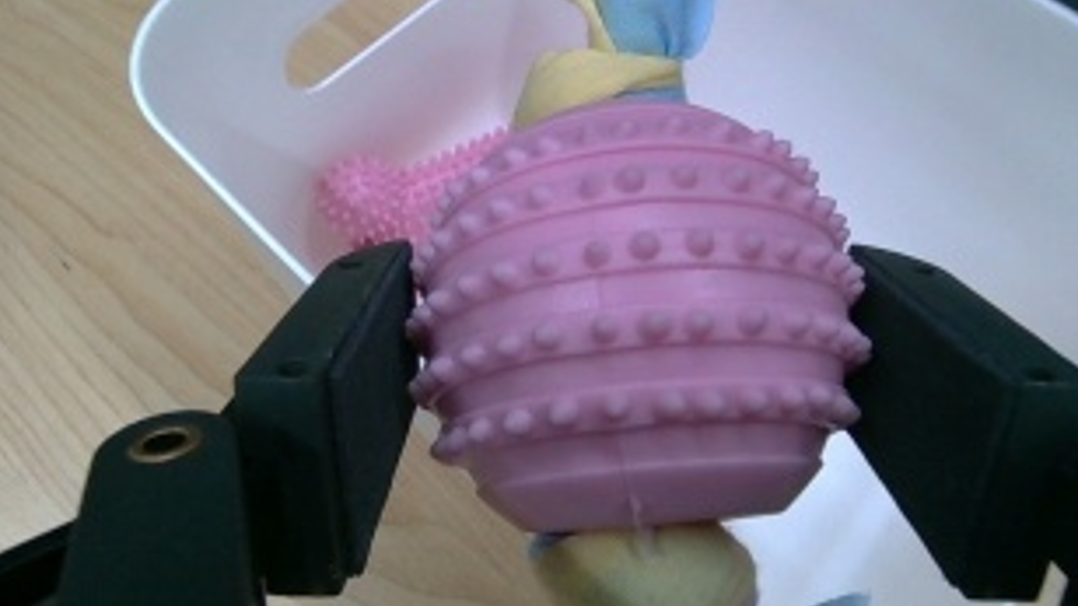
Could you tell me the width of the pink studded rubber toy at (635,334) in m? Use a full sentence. The estimated width of the pink studded rubber toy at (635,334) is 0.051 metres.
